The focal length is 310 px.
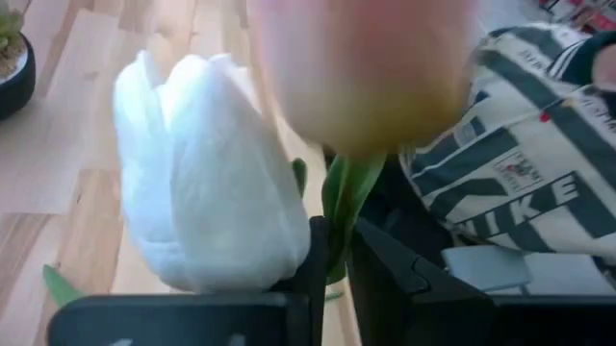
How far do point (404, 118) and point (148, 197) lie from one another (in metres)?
0.062

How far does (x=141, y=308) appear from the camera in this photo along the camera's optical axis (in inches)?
1.36

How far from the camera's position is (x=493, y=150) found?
73.0cm

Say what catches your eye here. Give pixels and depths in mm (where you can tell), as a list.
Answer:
- pink tulip (361, 71): 71 mm
- green stem (339, 208): 98 mm
- white tulip (208, 183): 67 mm
- patterned bag (539, 164)

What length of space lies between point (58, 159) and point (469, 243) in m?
0.913

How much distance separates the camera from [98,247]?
0.269 m

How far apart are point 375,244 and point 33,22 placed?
0.483 m

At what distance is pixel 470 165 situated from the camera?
77.5cm

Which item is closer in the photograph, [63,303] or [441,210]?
[63,303]

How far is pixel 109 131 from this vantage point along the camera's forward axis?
324mm

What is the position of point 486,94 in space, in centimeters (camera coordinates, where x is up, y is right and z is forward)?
(19.8, 42.9, 75.4)

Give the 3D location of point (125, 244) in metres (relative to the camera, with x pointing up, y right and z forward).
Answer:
(-0.062, -0.167, 0.280)

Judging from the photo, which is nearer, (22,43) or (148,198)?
(148,198)

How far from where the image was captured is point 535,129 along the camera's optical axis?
0.659 metres

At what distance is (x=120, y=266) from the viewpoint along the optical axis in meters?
0.269

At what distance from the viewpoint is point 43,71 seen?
0.327 metres

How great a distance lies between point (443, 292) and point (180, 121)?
63mm
